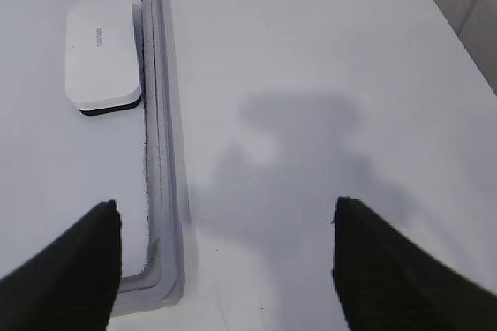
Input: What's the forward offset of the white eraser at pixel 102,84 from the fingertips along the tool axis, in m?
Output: Roughly 0.257 m ahead of the tips.
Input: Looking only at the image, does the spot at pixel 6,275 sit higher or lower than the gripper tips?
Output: The spot at pixel 6,275 is lower in the image.
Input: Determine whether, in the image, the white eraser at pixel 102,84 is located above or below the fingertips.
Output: In the image, the white eraser at pixel 102,84 is above the fingertips.
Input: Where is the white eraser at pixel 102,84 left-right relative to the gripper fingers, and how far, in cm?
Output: 10.0 cm to the left, approximately.
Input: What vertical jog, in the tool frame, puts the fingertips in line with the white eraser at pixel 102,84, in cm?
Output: Shift 3.9 cm down.
